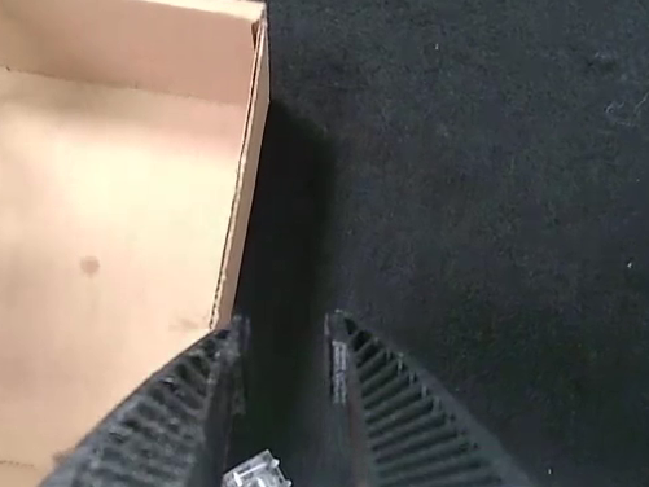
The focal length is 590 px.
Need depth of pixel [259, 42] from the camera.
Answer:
I'd estimate 17.0 cm.
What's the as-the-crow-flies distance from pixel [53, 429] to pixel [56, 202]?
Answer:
Straight line: 7.5 cm.
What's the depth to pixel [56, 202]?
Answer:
It's 20.1 cm away.
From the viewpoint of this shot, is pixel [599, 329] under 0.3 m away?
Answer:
yes
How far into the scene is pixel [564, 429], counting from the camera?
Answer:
Close to 19.2 cm.
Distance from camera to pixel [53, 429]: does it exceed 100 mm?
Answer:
yes
